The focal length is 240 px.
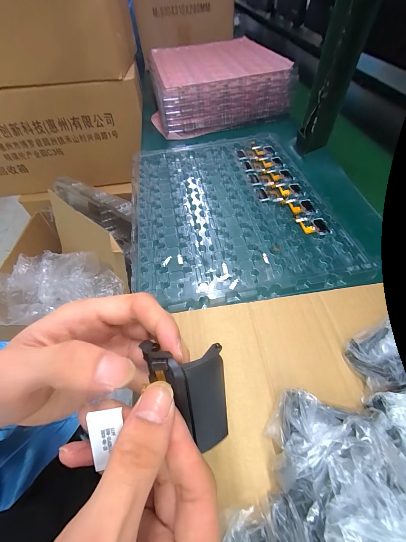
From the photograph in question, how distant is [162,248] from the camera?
34.9 cm

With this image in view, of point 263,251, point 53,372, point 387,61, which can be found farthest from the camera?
point 387,61

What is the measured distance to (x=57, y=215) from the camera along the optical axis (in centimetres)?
62.7

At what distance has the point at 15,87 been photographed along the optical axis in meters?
0.57

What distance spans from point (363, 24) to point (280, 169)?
0.20m

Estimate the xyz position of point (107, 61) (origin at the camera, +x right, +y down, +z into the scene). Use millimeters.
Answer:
(-259, -567, 647)

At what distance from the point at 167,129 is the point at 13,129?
1.378 feet

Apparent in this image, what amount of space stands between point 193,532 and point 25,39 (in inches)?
32.89

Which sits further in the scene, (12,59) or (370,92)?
(370,92)

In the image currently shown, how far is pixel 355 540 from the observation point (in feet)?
0.42

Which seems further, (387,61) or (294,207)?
(387,61)

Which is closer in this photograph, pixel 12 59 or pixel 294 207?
pixel 294 207

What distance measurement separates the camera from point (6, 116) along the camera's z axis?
599 millimetres

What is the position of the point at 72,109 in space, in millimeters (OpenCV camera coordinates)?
(-335, -414, 612)

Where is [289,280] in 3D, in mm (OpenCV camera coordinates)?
(107, 11, 294)

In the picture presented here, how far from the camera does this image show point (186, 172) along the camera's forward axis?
47.2 cm

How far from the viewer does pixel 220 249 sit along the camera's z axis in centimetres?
34.0

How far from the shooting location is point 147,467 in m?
0.09

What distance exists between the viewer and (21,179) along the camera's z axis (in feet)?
2.35

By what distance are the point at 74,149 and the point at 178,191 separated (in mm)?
459

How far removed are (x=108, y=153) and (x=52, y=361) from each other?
749 millimetres

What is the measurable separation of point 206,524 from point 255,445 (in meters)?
0.12

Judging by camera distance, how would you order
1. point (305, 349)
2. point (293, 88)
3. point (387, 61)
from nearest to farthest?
point (305, 349)
point (293, 88)
point (387, 61)
